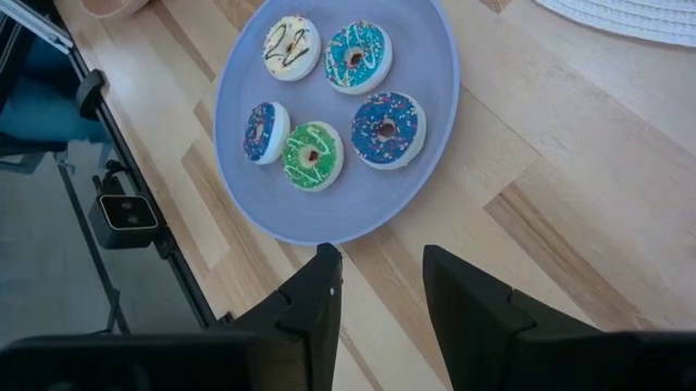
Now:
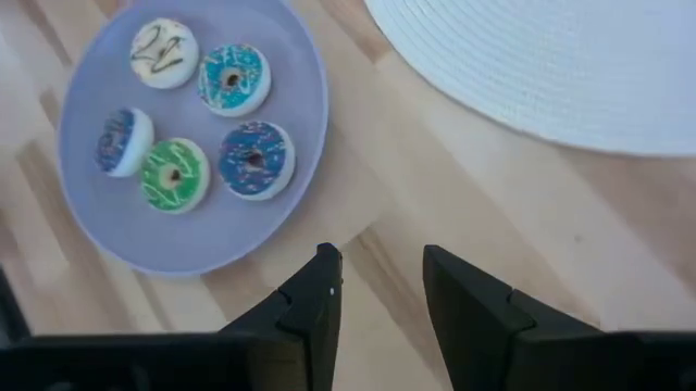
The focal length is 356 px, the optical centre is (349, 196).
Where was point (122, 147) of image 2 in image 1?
[267, 135]
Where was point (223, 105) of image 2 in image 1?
[351, 83]
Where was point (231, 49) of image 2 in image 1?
[352, 29]
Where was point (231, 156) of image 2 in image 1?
[364, 129]
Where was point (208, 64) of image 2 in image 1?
[332, 48]
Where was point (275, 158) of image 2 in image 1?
[408, 123]
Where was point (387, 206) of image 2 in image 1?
[531, 159]
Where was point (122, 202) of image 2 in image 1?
[269, 185]
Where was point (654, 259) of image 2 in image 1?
out of view
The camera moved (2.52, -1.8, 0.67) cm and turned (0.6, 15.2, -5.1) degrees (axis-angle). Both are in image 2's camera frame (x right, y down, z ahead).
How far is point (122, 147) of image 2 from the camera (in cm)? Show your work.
Same point in image 1: (267, 135)
Lens distortion: small
Without the rotation = (267, 135) rotated by (-0.6, -15.2, 5.1) degrees = (165, 121)
Disparity in x = 165 − 122 = 43 px
Pixels from centre = 165 − 349 = -184 px
Depth = (focal length × move right − pixels from centre × move ahead) ÷ disparity = (356 × 2.52 − (-184) × 0.67) ÷ 43 = (897.12 − (-123.28)) ÷ 43 = 1020.4 ÷ 43 = 23.7 cm
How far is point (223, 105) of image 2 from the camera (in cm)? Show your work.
Same point in image 1: (351, 83)
Lens distortion: small
Without the rotation = (351, 83) rotated by (-0.6, -15.2, 5.1) degrees = (265, 80)
Disparity in x = 265 − 223 = 42 px
Pixels from centre = 265 − 349 = -84 px
Depth = (focal length × move right − pixels from centre × move ahead) ÷ disparity = (356 × 2.52 − (-84) × 0.67) ÷ 42 = (897.12 − (-56.28)) ÷ 42 = 953.4 ÷ 42 = 22.7 cm
